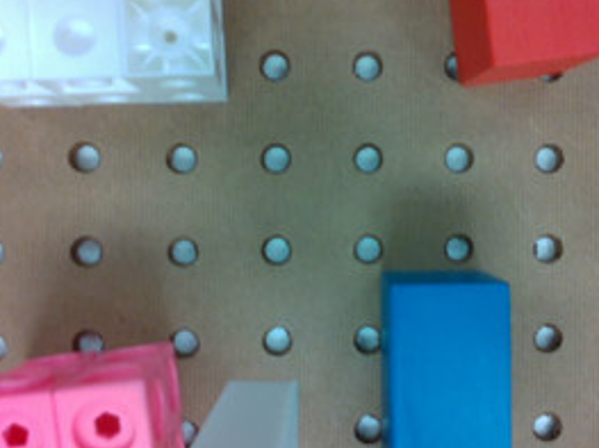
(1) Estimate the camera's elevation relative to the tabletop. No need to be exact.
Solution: Roughly 0.19 m
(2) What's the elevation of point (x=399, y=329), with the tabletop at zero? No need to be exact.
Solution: Roughly 0.03 m
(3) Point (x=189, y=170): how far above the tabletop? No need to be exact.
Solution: Roughly 0.00 m
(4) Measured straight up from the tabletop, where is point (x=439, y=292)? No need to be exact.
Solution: Roughly 0.03 m
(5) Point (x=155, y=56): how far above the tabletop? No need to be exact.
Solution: Roughly 0.04 m
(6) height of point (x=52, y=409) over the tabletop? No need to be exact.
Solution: Roughly 0.04 m
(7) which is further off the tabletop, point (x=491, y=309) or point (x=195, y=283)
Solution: Point (x=491, y=309)
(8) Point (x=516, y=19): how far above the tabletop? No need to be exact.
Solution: Roughly 0.03 m
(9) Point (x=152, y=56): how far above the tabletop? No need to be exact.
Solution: Roughly 0.04 m
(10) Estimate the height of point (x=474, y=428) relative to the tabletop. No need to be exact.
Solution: Roughly 0.03 m
